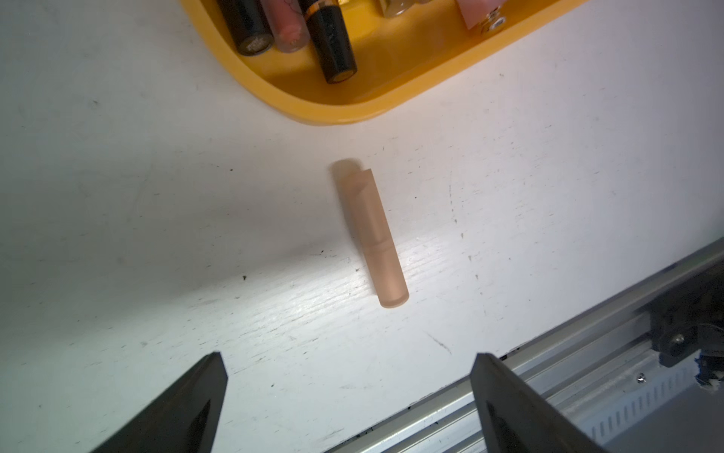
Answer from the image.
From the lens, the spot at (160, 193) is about 140 mm away.
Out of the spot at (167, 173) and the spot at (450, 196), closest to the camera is the spot at (167, 173).
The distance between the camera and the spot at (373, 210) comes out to 153 mm.
